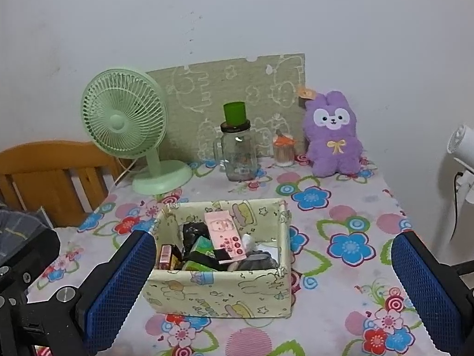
Comparing the box at 261,293 with the purple plush bunny, the object at greater depth is the purple plush bunny.
The physical width of the purple plush bunny comes out to 12.3 centimetres.
The box at 261,293 lies at a distance from the purple plush bunny at 335,149 of about 42.5 centimetres.
